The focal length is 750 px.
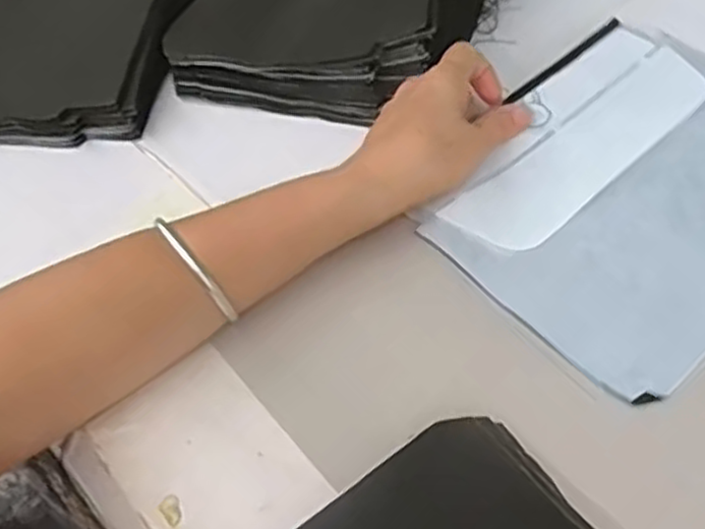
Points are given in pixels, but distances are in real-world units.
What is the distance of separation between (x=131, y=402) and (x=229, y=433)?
54mm

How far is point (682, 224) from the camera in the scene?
0.411 m

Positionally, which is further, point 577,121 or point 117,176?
point 117,176

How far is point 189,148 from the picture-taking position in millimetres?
534

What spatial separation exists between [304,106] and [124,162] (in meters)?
0.130

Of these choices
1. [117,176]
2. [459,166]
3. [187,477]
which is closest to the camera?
[187,477]

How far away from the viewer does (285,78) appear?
1.714 ft

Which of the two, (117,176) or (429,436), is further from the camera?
(117,176)

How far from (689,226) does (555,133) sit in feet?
0.337

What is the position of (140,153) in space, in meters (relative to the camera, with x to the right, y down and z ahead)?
(-0.145, -0.077, 0.542)

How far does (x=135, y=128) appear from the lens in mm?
534

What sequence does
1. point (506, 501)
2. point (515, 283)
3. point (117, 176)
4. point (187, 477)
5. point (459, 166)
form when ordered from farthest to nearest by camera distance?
point (117, 176) → point (459, 166) → point (515, 283) → point (187, 477) → point (506, 501)

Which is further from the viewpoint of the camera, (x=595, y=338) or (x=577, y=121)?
(x=577, y=121)

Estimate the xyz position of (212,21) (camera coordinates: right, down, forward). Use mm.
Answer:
(-101, -177, 568)

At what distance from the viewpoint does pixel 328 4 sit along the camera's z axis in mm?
535

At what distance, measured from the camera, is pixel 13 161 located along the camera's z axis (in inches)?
20.61

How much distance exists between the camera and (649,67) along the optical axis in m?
0.490

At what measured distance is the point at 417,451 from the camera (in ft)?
1.107

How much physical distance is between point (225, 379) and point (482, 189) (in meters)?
0.180

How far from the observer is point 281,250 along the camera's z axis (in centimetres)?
39.0

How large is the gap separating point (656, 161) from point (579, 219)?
0.069 metres

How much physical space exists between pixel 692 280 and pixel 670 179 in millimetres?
72

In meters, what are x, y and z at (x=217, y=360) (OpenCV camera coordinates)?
(-0.067, 0.049, 0.387)
